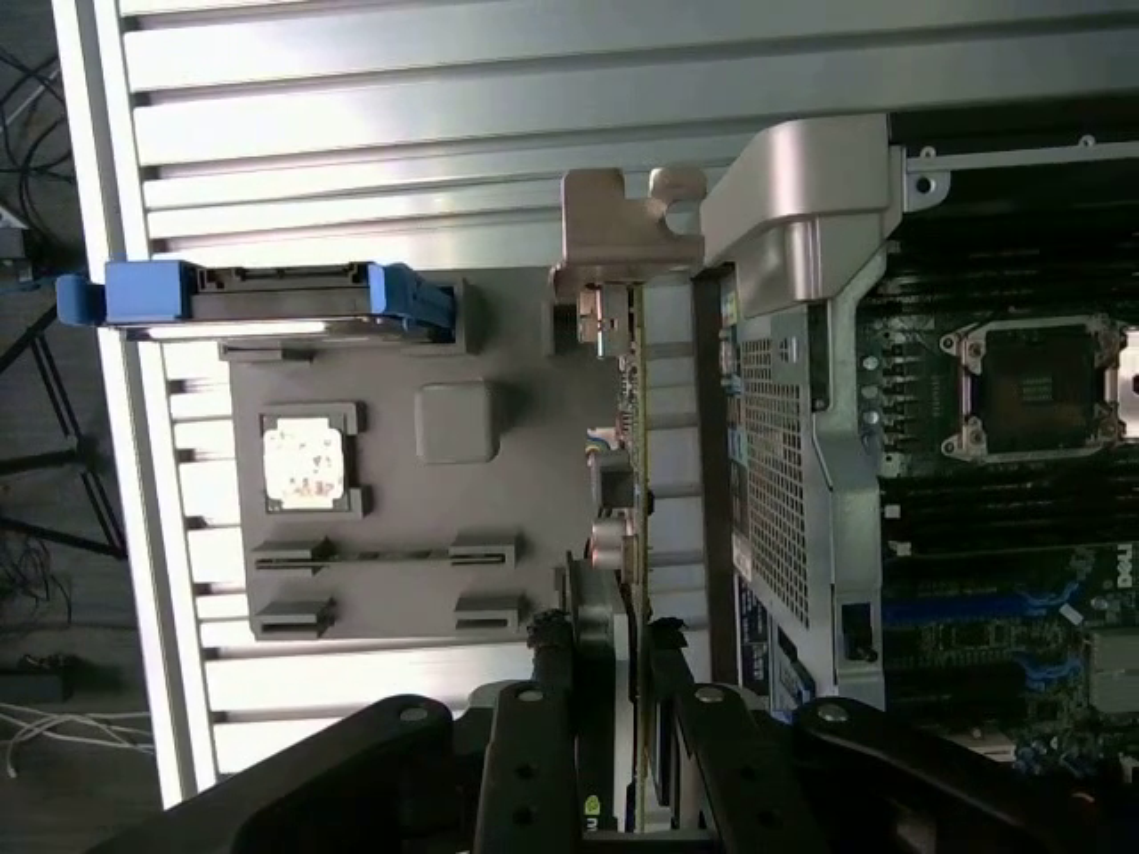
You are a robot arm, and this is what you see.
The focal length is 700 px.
1. Dragging both straight at the camera, does the blue clip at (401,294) reach it before the CPU socket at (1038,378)?
a: yes
b: no
a
2. Is it false that the blue clip is closer to the camera than the CPU socket?
a: no
b: yes
a
3. Panning a tight window horizontally from the blue clip toward the CPU socket: is that a pan to the right or left?
a: left
b: right
b
4. If a sideways scanning beam hits the blue clip after the CPU socket, is it travelling toward the right or left?
a: right
b: left
b
